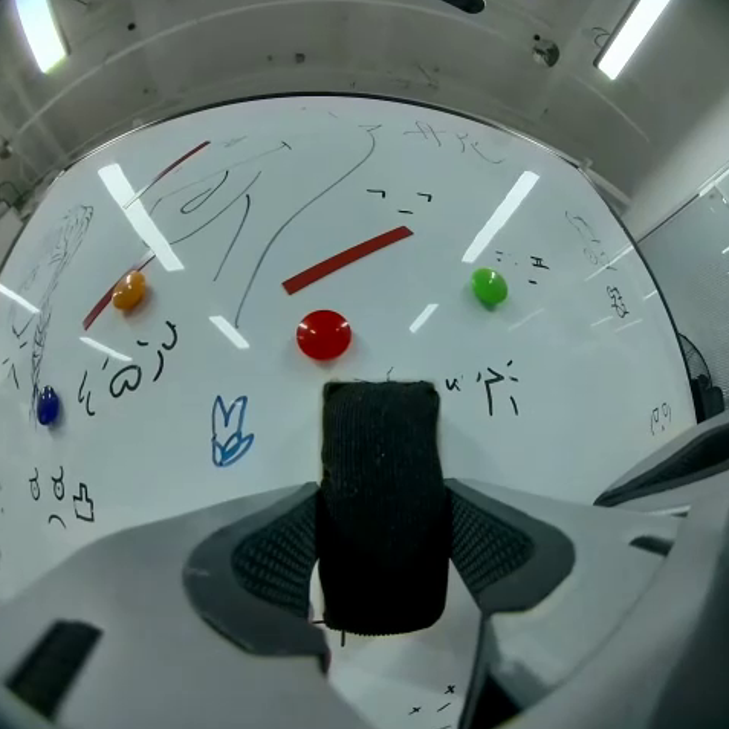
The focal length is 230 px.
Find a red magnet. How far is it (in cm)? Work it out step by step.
Pixel: (324, 336)
Endpoints: (305, 354), (343, 316)
Span in the image = √((343 - 305)² + (354 - 316)²) = 54 px
Real span ≈ 2.9 cm
Distance from the camera = focal length × real span / span in the image = 230 × 2.9 / 54 = 12.4 cm
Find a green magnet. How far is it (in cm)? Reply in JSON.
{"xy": [488, 288], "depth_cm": 14.9}
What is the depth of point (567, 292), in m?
0.184
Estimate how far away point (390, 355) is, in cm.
13.4
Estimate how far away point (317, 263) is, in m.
0.142
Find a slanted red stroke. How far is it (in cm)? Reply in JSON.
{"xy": [347, 262], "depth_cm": 14.5}
